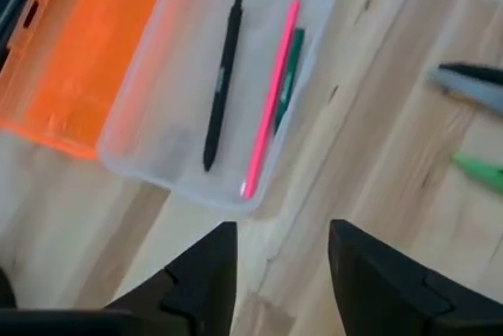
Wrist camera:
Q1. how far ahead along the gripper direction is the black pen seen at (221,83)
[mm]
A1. 212mm

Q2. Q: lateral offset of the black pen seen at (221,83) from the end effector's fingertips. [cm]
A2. left 3.3cm

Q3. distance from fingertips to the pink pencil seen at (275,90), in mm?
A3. 201mm

